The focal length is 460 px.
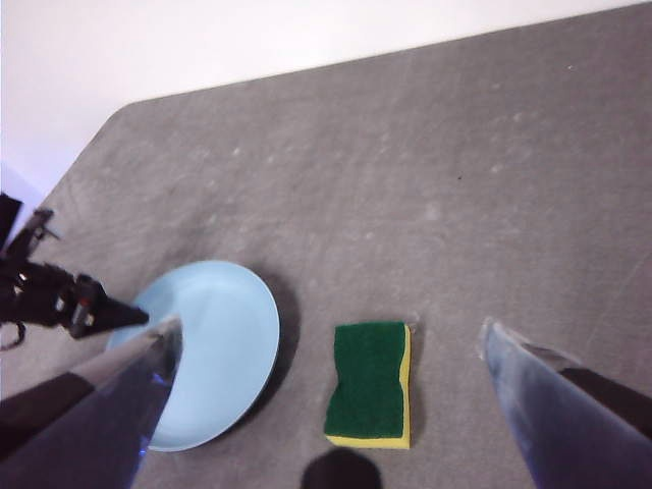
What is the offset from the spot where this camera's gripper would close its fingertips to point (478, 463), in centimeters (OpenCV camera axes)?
(11.0, 14.2, 21.8)

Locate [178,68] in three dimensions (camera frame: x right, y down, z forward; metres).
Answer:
(-0.302, -0.340, 0.897)

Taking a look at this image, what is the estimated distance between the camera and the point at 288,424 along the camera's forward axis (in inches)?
16.94

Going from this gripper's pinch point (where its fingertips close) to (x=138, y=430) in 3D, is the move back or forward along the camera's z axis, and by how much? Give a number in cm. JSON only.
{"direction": "back", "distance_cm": 2.8}

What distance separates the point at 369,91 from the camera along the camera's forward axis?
69.8 centimetres

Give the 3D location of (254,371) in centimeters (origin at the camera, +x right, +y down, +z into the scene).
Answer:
(-8.2, 13.1, 46.9)

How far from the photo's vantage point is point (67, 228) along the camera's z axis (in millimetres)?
792

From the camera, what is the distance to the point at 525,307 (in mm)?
409

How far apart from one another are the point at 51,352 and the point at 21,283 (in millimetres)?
236

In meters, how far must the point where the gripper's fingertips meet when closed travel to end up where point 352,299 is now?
0.353

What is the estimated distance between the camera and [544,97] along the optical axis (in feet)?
1.803

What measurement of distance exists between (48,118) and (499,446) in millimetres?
1231

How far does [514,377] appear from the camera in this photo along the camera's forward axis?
11.4cm

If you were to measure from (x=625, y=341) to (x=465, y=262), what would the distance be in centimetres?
14.9

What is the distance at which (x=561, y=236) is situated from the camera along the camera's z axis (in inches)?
17.12

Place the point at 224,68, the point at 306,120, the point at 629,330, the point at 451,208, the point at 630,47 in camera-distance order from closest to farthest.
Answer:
the point at 629,330 < the point at 451,208 < the point at 630,47 < the point at 306,120 < the point at 224,68

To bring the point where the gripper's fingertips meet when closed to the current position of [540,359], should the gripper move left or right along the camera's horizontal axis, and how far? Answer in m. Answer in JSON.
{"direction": "right", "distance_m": 0.047}

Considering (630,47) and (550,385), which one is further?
(630,47)

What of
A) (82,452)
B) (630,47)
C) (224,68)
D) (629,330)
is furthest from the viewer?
(224,68)

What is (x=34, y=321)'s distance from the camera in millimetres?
440

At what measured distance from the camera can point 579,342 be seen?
374mm

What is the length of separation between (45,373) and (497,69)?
71.3 cm

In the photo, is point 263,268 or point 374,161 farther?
point 374,161

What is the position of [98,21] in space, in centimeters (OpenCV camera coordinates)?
(-43.6, -41.0, 85.2)

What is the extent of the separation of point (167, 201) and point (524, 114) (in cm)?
52.8

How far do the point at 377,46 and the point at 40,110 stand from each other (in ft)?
2.848
